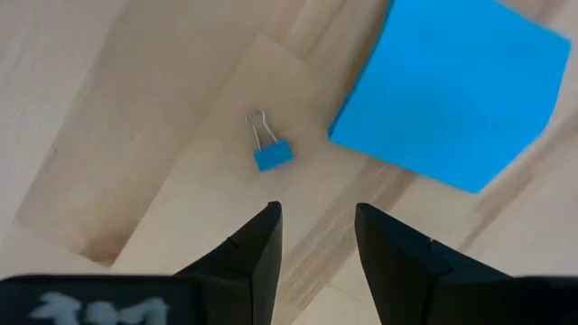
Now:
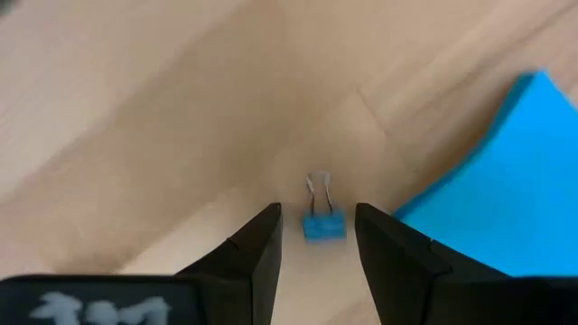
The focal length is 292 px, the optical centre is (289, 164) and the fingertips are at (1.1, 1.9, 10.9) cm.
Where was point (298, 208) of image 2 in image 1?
[248, 147]
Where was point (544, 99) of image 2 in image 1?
out of view
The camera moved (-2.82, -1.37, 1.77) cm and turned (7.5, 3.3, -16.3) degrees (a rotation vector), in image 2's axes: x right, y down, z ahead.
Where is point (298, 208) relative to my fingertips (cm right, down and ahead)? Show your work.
In image 1: (248, 147)
Lens distortion: small
Corrected for the turn = (248, 147) rotated by (-7.5, -3.3, 16.3) degrees = (232, 171)
Shift in x = 232 - 298 = -66 px
Pixels from centre = 232 - 289 = -57 px
Depth = (focal length * move right - pixels from centre * move ahead) / shift = (292 * (-2.82) - (-57) * 1.77) / (-66) = (-823.44 - (-100.89)) / (-66) = -722.55 / (-66) = 10.9 cm
Right of the camera = (x - centre x) * depth / focal length = (298 - 289) * 10.9 / 292 = 0.3 cm
Down from the camera = (y - centre y) * depth / focal length = (208 - 164) * 10.9 / 292 = 1.6 cm
From the fingertips = (right, down, depth) - fingertips = (0.3, 1.6, 10.9) - (1.1, 1.9, 10.9) = (-0.8, -0.3, 0.0) cm
Is that point where the fingertips would close? yes
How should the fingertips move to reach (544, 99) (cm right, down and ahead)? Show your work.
In image 1: out of view, so can't triangulate
Depth by eye: about 9.6 cm
Right of the camera = (x - centre x) * depth / focal length = (544 - 289) * 9.6 / 292 = 8.4 cm
Down from the camera = (y - centre y) * depth / focal length = (99 - 164) * 9.6 / 292 = -2.1 cm
From the fingertips = (right, down, depth) - fingertips = (8.4, -2.1, 9.6) - (1.1, 1.9, 10.9) = (7.3, -4.0, -1.3) cm
Is that point where the fingertips would close? no
